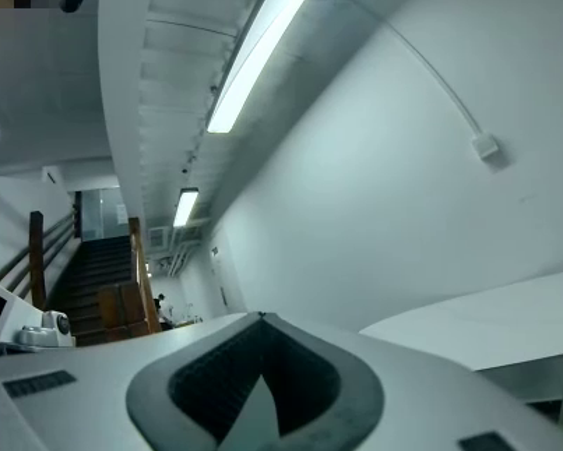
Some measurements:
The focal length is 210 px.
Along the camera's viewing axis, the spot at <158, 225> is 3.4 metres out.
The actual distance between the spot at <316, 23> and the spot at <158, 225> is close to 3.6 metres.
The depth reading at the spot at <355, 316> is 1.4 metres.
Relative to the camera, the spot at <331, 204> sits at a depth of 1.4 metres.
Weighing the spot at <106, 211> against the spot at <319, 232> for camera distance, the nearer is the spot at <319, 232>.
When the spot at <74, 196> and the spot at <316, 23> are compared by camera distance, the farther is the spot at <74, 196>.
